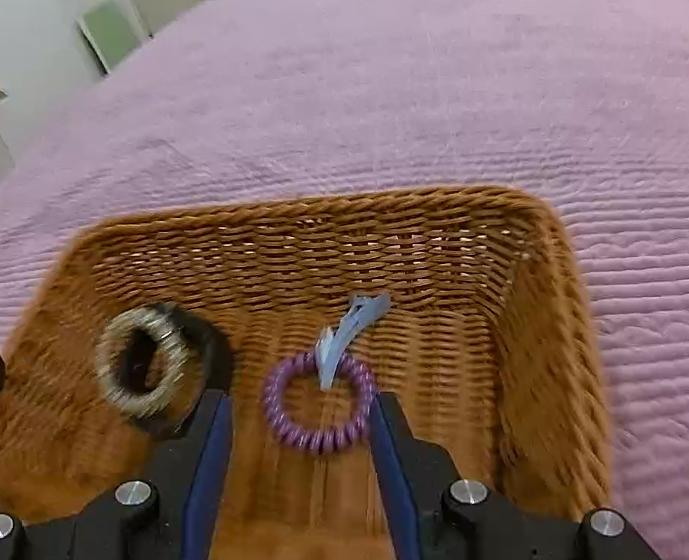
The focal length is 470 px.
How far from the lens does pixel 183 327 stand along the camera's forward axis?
8.09 inches

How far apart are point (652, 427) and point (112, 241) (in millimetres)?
326

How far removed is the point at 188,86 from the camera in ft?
1.992

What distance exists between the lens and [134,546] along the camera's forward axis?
0.064m

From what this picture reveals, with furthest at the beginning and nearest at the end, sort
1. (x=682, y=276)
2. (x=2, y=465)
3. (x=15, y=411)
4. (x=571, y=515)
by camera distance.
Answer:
(x=682, y=276), (x=15, y=411), (x=2, y=465), (x=571, y=515)

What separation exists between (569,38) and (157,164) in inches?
21.04

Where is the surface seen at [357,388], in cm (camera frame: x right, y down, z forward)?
(0.6, 4.8, 20.8)

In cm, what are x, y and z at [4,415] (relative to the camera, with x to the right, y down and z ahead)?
(-18.1, 7.4, 19.6)

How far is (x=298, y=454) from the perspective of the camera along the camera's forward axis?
0.201 m

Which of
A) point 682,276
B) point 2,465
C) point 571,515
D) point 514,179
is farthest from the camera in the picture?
point 514,179

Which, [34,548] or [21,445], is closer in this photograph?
[34,548]

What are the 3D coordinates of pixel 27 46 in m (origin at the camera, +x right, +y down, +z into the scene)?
(-1.430, -1.097, 1.608)

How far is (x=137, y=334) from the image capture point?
0.686ft

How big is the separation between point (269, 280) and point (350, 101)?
0.272m

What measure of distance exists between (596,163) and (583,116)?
7.9 centimetres

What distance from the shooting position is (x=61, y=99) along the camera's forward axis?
1873 mm

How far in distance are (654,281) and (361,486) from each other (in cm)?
20.9

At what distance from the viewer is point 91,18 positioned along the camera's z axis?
1.979 metres

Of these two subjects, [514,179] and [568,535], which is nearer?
[568,535]

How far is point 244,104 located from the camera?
51.1cm

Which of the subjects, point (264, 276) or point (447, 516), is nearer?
point (447, 516)

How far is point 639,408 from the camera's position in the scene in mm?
194

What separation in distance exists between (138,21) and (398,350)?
2961mm
